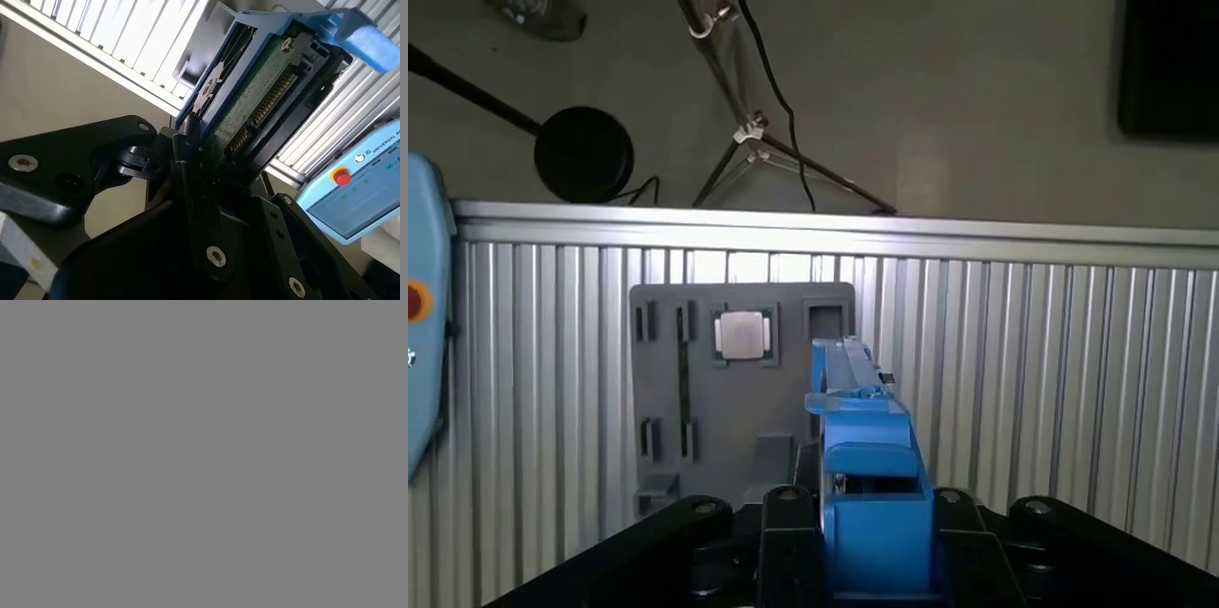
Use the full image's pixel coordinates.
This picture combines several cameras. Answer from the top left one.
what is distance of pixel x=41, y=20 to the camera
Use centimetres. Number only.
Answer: 39.9
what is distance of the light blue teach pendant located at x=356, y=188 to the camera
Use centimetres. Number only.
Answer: 51.6
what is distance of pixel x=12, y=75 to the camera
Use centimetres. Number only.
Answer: 45.4
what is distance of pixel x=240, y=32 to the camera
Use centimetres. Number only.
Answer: 16.6
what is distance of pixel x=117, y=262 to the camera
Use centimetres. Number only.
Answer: 6.1
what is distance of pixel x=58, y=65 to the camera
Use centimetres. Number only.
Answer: 43.7
